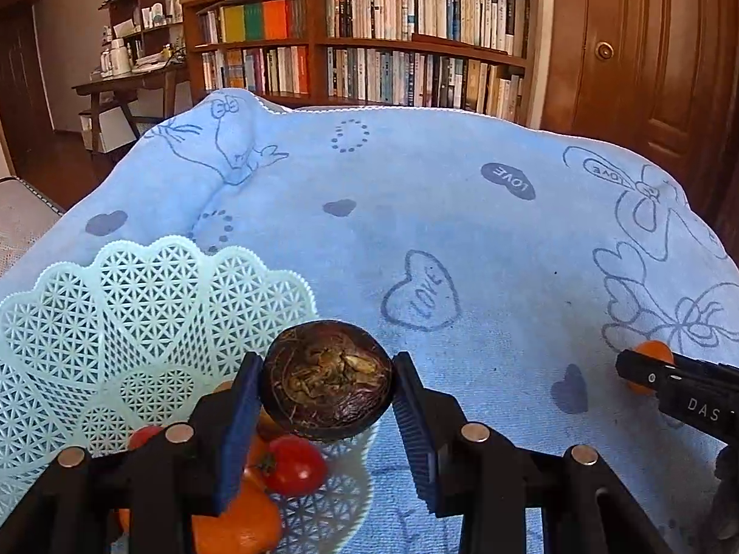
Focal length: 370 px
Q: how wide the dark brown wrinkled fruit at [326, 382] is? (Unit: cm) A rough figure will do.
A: Probably around 4 cm.
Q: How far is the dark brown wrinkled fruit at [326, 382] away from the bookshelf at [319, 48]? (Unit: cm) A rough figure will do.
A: Estimated: 150 cm.
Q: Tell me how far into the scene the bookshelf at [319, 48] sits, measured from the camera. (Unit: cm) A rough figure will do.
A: Looks like 130 cm.
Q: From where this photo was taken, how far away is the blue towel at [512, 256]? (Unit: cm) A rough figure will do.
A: 29 cm from the camera.
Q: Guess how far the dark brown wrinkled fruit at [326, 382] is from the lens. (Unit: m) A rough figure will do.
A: Depth: 0.10 m.
